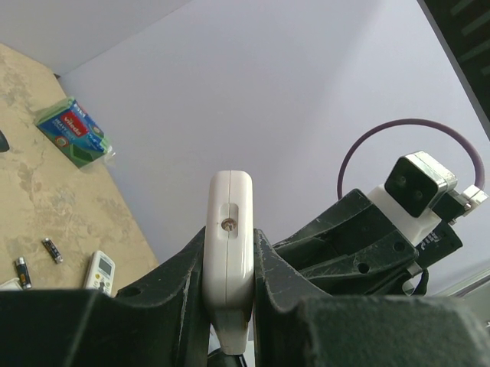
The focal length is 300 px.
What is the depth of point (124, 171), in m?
0.810
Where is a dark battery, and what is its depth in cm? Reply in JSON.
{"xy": [48, 244], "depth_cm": 44.4}
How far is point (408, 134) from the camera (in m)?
0.791
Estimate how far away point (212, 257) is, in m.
0.096
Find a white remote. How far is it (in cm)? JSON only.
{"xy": [99, 278], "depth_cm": 48.8}
